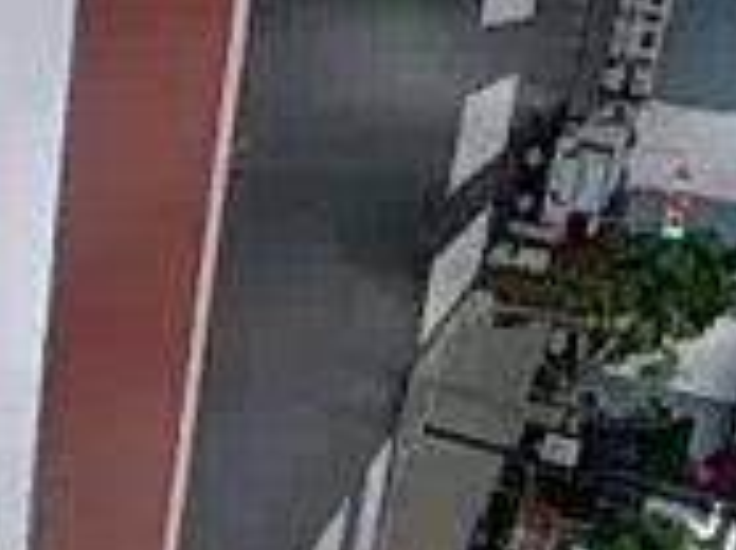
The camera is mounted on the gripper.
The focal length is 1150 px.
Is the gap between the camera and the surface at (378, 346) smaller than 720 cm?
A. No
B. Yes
B
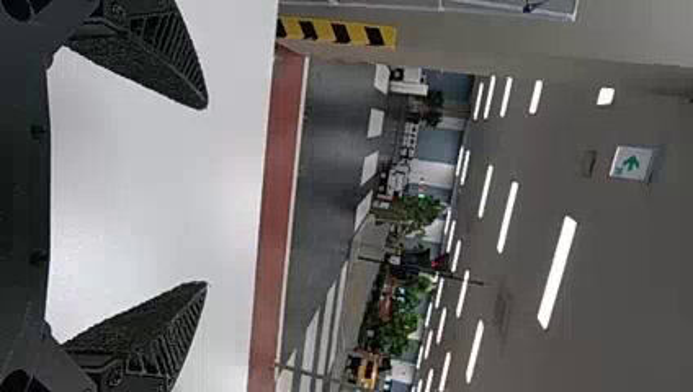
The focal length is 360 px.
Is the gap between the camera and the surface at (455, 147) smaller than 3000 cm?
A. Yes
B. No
A
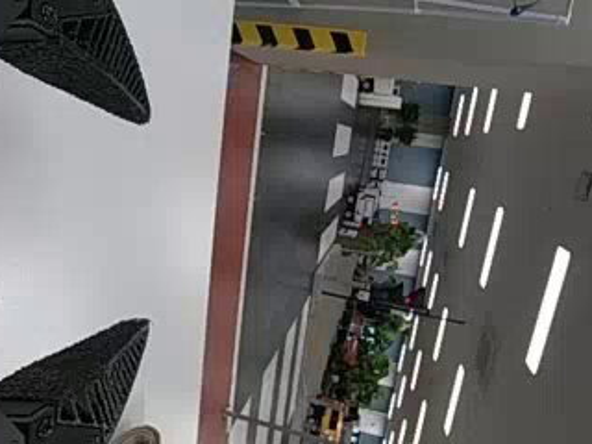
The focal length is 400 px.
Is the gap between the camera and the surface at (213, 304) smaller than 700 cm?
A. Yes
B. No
A
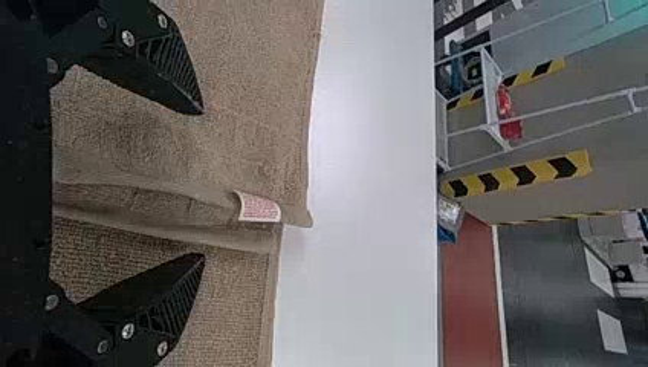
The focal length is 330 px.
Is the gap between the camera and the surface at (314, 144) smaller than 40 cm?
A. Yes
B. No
A
